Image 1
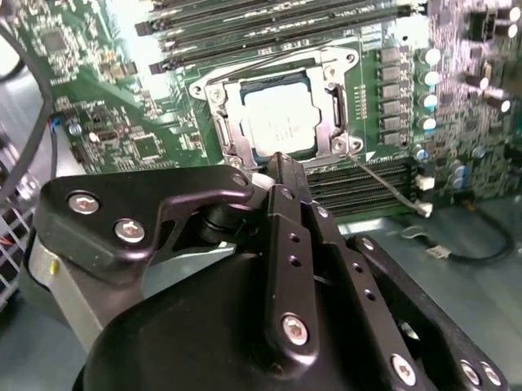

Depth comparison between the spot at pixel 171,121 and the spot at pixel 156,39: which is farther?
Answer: That's the spot at pixel 171,121.
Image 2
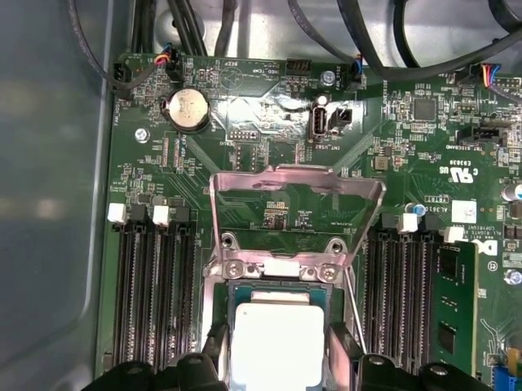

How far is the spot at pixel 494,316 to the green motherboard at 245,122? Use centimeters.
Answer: approx 16.3 centimeters
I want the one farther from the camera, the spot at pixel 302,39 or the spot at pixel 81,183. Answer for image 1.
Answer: That's the spot at pixel 302,39.
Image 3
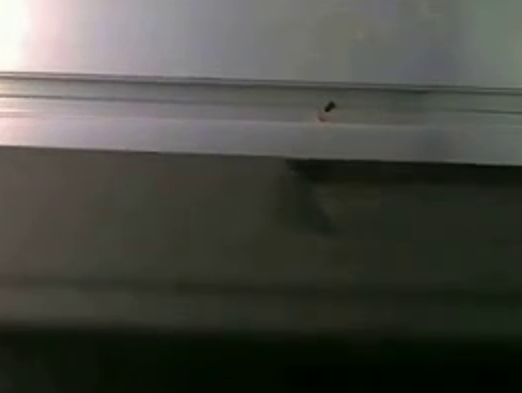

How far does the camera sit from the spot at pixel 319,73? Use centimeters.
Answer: Roughly 21.0 centimeters.
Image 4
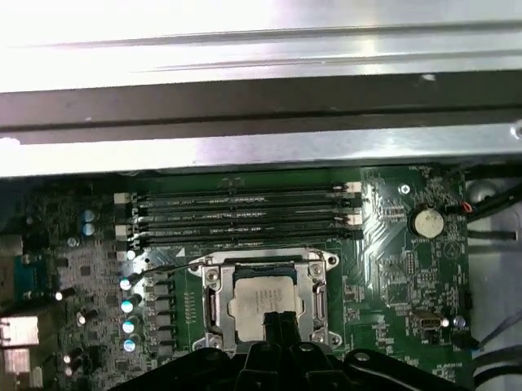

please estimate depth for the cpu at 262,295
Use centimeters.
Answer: About 21.5 centimeters.
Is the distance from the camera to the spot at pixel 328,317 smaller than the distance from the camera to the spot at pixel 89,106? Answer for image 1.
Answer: yes
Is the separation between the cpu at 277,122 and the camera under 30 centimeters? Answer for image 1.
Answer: yes
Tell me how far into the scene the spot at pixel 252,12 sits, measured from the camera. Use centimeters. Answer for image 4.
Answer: 23.4 centimeters.
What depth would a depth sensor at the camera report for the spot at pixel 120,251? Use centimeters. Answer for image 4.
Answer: The spot at pixel 120,251 sits about 21.8 centimeters away.
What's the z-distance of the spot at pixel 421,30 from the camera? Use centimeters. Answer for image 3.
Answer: It's 20.6 centimeters away.
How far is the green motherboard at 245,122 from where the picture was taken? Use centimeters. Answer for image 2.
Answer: Depth: 16.7 centimeters.
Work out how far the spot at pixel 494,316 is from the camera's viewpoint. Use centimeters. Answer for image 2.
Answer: It's about 16.5 centimeters away.
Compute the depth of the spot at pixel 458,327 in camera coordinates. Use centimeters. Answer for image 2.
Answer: The depth is 14.0 centimeters.
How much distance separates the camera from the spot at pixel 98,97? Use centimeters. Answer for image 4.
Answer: 7.0 centimeters.
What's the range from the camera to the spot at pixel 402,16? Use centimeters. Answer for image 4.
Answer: Approximately 23.5 centimeters.
